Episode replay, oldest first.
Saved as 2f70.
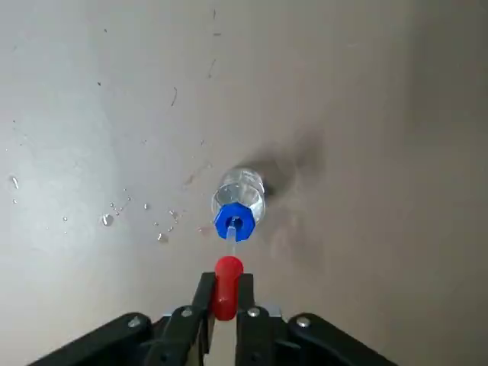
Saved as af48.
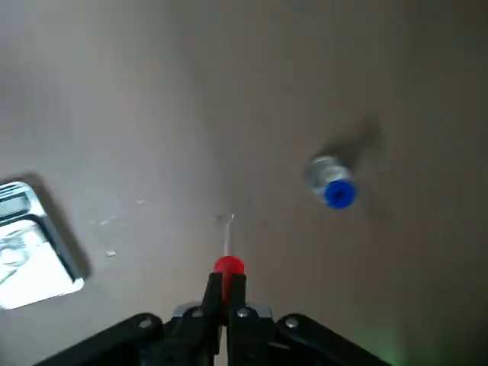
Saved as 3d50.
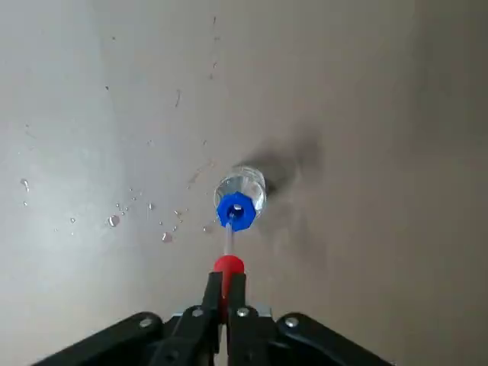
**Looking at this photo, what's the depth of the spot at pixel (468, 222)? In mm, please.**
375 mm

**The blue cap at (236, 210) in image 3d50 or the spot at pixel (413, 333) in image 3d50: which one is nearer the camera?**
The blue cap at (236, 210) in image 3d50

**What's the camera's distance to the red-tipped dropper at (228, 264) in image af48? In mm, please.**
163 mm

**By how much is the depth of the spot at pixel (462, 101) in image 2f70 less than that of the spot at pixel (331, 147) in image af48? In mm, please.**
119 mm

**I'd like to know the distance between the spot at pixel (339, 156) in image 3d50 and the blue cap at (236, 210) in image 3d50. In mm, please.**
160 mm

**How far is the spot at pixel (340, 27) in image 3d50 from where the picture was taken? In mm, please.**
327 mm

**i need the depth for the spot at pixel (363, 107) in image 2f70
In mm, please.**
334 mm

